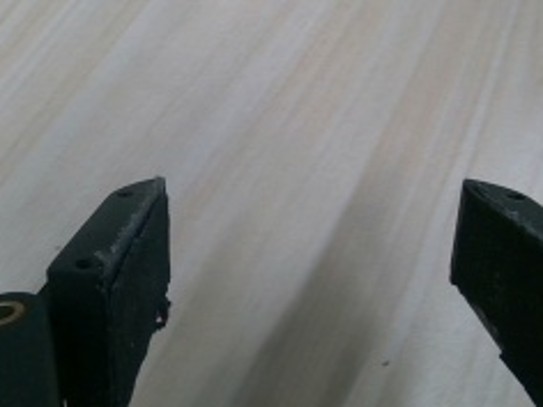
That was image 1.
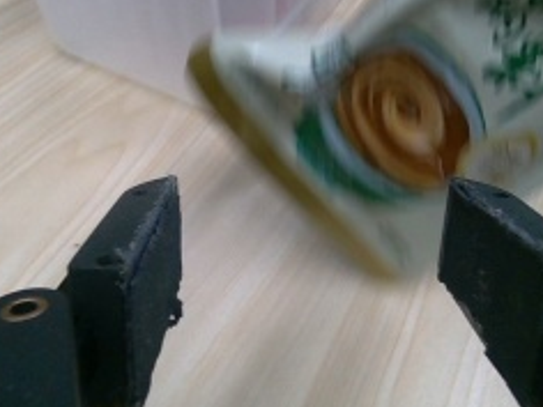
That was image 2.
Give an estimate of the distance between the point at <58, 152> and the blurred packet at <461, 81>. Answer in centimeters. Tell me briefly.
approx 18.0 centimetres
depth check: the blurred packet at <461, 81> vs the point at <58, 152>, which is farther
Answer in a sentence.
The point at <58, 152> is more distant.
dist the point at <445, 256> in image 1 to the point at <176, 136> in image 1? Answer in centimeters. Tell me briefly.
Straight line: 8.1 centimetres.
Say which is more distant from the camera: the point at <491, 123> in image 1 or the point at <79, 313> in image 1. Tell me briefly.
The point at <491, 123> in image 1, I'd say.
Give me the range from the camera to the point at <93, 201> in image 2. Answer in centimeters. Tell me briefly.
About 22.1 centimetres from the camera.
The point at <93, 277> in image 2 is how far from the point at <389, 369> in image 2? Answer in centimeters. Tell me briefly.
About 14.5 centimetres.
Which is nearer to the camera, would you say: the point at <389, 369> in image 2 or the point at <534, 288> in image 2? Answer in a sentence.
The point at <534, 288> in image 2 is nearer the lens.
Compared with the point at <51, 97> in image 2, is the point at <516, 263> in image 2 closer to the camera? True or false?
True
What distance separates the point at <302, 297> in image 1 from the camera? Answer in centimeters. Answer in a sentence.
It's 12.9 centimetres away.
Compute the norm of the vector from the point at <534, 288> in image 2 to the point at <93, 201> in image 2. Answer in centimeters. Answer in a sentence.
It's about 18.9 centimetres.
